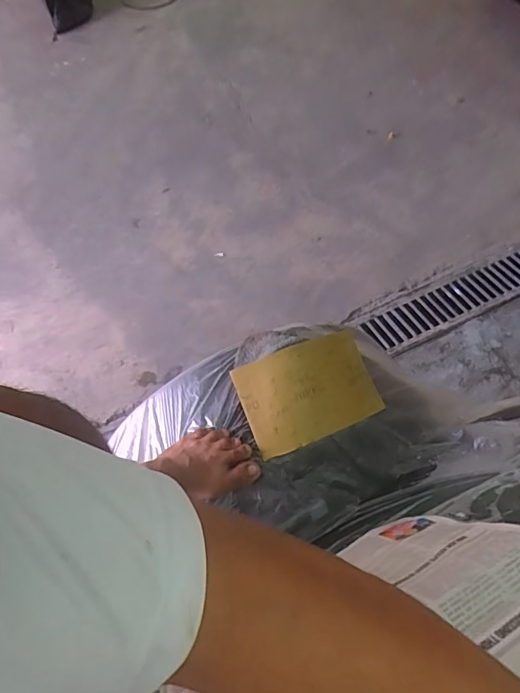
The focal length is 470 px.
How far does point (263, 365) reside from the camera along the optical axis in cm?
68.8

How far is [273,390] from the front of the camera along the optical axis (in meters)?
0.68

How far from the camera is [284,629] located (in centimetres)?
17.7

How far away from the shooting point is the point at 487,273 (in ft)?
7.95

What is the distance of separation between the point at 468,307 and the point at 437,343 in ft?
1.02

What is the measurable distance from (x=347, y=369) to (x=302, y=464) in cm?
15.9

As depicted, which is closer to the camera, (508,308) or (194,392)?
(194,392)

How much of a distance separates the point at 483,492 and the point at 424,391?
280mm

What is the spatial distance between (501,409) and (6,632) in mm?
851

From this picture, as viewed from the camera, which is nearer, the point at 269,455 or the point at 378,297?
the point at 269,455

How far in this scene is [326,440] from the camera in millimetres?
675

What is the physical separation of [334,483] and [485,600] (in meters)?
0.36

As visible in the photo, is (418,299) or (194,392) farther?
(418,299)

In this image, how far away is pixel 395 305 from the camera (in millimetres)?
2351

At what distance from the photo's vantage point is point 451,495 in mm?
578

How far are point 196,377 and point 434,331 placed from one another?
5.792 ft

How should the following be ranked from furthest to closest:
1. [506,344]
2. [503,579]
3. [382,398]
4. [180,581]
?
[506,344], [382,398], [503,579], [180,581]

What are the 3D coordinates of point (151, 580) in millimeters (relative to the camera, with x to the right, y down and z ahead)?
(-39, 84, 167)

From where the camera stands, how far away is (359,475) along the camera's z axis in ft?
2.28

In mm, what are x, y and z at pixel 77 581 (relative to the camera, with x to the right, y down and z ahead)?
(-61, 79, 157)

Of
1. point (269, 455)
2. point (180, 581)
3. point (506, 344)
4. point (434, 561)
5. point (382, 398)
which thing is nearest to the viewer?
point (180, 581)

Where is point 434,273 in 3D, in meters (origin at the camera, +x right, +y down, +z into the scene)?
(0.903, -0.380, 2.412)

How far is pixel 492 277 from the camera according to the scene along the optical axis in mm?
2443
